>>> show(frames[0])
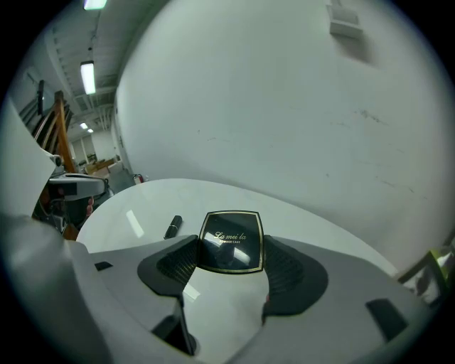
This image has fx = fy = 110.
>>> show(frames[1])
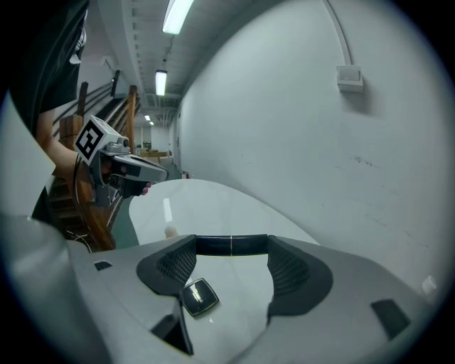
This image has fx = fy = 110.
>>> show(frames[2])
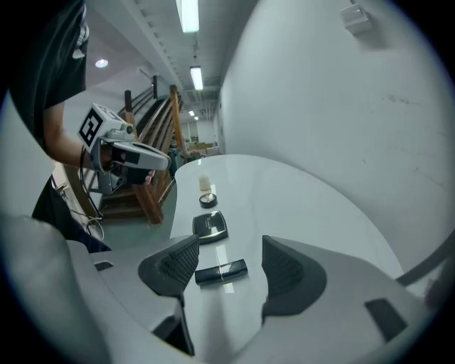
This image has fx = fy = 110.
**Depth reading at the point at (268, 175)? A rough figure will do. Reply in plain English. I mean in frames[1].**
21 inches.

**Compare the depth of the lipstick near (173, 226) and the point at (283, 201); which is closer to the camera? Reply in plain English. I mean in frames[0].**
The lipstick near (173, 226), I think.

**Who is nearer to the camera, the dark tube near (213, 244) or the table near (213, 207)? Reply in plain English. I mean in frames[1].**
The dark tube.

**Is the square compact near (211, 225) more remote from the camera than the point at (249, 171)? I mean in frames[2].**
No

